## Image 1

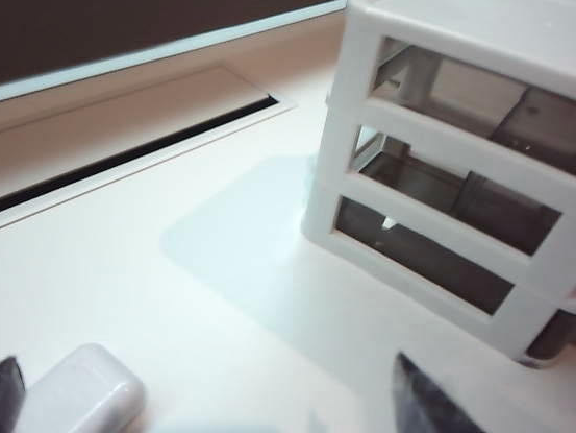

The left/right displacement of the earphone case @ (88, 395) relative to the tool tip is 6 centimetres to the left.
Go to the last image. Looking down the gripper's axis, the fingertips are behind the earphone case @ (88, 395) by 7 centimetres.
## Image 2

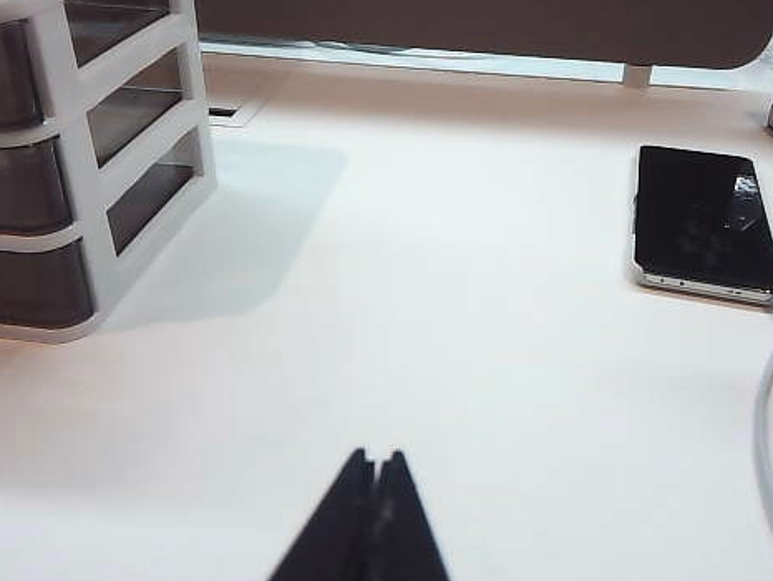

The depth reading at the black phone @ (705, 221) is 45 centimetres.
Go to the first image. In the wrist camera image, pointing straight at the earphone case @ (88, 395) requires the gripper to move down.
